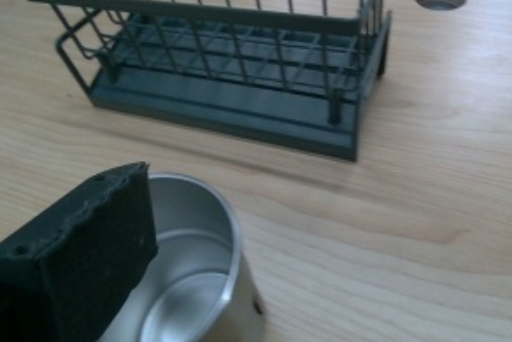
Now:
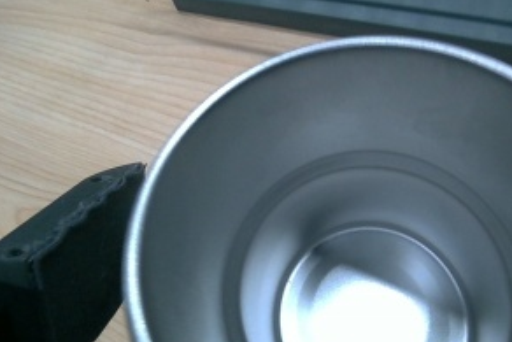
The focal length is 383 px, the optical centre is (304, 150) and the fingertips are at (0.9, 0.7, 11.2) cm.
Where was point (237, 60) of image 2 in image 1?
[135, 150]
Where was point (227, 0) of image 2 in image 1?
[131, 102]
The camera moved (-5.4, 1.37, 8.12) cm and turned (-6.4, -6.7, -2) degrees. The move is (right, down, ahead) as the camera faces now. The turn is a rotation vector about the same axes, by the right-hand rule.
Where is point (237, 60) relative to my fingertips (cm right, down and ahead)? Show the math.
In image 1: (135, 150)
Lens distortion: small
Corrected for the turn = (135, 150) rotated by (6.4, 6.7, 2) degrees = (186, 103)
Disparity in x = 186 − 237 = -51 px
Pixels from centre = 186 − 304 = -118 px
Depth = (focal length × move right − pixels from centre × move ahead) ÷ disparity = (383 × (-5.4) − (-118) × 8.12) ÷ (-51) = (-2068.2 − (-958.16)) ÷ (-51) = -1110.04 ÷ (-51) = 21.8 cm
Right of the camera = (x − centre x) × depth ÷ focal length = (237 − 304) × 21.8 ÷ 383 = -3.8 cm
Down from the camera = (y − centre y) × depth ÷ focal length = (60 − 150) × 21.8 ÷ 383 = -5.1 cm
Offset = (right, down, depth) − fingertips = (-3.8, -5.1, 21.8) − (0.9, 0.7, 11.2) = (-4.7, -5.8, 10.6) cm
Is that point where the fingertips would close? no
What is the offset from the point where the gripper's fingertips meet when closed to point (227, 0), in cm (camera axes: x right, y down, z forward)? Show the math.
In image 1: (131, 102)
Lens distortion: small
Corrected for the turn = (131, 102) rotated by (6.4, 6.7, 2) degrees = (182, 56)
Disparity in y = 56 − 0 = 56 px
Pixels from centre = 56 − 150 = -94 px
Depth = (focal length × move down − pixels from centre × move ahead) ÷ disparity = (383 × 1.37 − (-94) × 8.12) ÷ 56 = (524.71 − (-763.28)) ÷ 56 = 1287.99 ÷ 56 = 23.0 cm
Right of the camera = (x − centre x) × depth ÷ focal length = (227 − 304) × 23.0 ÷ 383 = -4.6 cm
Down from the camera = (y − centre y) × depth ÷ focal length = (0 − 150) × 23.0 ÷ 383 = -9.0 cm
Offset = (right, down, depth) − fingertips = (-4.6, -9.0, 23.0) − (0.9, 0.7, 11.2) = (-5.5, -9.7, 11.8) cm
Is that point where the fingertips would close? no
